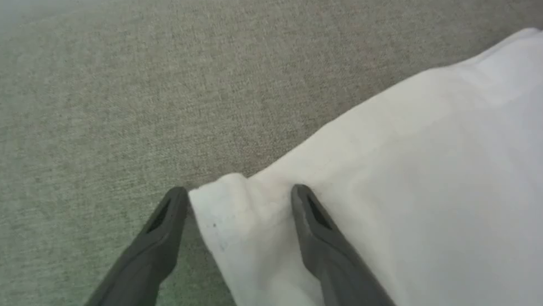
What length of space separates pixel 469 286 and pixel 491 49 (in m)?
0.109

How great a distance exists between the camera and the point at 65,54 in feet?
0.429

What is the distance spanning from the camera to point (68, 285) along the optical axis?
0.095 meters

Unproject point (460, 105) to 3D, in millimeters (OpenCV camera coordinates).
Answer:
(79, -20, 120)

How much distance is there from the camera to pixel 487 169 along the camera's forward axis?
0.367 feet

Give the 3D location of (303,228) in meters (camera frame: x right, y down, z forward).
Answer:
(0.010, 0.024, 0.087)

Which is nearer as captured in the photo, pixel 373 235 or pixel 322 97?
pixel 373 235

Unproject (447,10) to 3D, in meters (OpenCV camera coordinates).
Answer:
(0.089, -0.073, 0.144)

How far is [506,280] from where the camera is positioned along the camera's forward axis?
0.100 meters

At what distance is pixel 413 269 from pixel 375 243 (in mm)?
15

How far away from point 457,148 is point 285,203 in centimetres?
7.3

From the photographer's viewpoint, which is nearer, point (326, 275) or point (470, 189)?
point (326, 275)

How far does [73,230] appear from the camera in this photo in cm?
10.2

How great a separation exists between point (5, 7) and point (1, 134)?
197 mm

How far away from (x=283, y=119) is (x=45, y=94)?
115 mm

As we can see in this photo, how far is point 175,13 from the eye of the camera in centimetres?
13.9

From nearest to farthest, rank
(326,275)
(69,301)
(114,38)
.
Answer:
(326,275), (69,301), (114,38)

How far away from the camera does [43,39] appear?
134 millimetres

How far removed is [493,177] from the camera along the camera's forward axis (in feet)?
0.363

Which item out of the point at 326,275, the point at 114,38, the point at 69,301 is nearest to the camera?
the point at 326,275

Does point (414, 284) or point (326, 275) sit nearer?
point (326, 275)

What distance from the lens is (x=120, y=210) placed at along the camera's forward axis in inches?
4.13

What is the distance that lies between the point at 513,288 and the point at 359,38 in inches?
4.63
